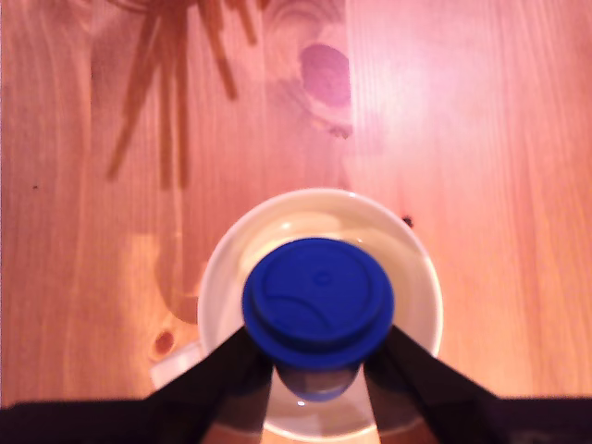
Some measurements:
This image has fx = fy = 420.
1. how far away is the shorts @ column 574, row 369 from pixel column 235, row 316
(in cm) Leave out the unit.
Shorts not found.
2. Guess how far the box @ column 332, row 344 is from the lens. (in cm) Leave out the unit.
No box in view.
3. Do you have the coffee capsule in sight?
Yep.
